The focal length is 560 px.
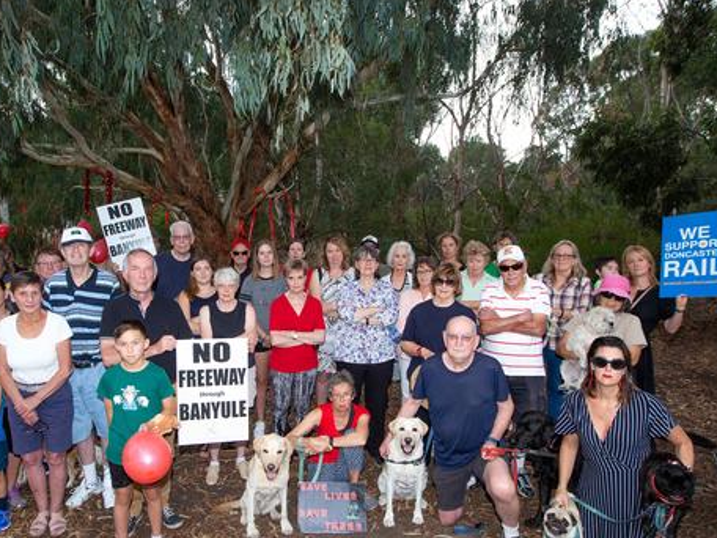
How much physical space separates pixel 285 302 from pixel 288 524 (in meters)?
1.66

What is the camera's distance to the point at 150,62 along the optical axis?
257 inches

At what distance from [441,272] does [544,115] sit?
56.3 ft

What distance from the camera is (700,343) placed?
9.99 m

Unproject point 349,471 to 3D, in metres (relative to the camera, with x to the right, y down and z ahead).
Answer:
(-0.07, 1.55, 4.27)

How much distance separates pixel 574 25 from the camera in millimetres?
10775

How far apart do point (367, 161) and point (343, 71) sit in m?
9.16

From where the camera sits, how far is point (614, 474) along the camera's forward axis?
304 cm

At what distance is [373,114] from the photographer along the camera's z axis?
16070 millimetres

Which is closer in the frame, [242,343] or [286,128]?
[242,343]

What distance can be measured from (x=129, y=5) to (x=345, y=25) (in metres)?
2.17

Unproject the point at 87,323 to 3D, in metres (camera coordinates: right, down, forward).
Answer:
(-1.94, 0.39, 3.82)

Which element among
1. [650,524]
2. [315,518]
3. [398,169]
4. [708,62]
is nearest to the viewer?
[650,524]

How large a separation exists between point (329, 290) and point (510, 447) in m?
2.18

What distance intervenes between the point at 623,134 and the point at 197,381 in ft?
30.8

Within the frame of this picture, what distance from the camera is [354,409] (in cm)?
407

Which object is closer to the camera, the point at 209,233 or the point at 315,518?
the point at 315,518

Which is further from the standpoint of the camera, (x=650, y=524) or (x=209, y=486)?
(x=209, y=486)

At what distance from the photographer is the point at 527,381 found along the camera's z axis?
4.16 meters

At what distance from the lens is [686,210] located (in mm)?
15658

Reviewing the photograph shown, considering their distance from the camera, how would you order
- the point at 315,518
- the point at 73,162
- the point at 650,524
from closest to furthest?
the point at 650,524
the point at 315,518
the point at 73,162

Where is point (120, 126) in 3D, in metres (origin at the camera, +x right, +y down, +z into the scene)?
(-4.52, -2.70, 10.23)

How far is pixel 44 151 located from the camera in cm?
947
